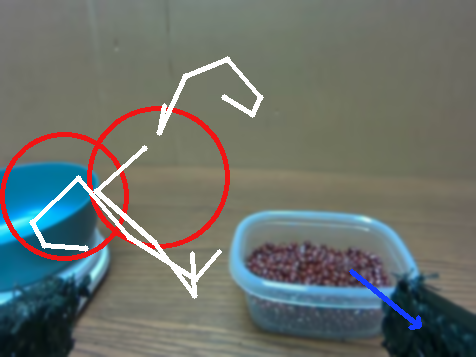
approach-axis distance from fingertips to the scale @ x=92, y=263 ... 19.6 cm
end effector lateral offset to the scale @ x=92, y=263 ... left: 15.2 cm
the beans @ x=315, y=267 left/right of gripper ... right
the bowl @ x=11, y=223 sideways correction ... left: 26.6 cm
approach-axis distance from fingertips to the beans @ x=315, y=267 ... 17.4 cm
